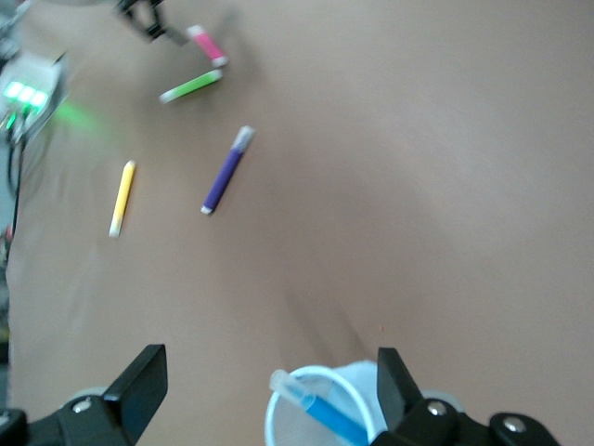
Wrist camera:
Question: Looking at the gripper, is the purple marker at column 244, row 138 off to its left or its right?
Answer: Left, as far as I can tell.

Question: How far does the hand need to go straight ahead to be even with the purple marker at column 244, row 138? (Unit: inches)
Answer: About 13.9 in.

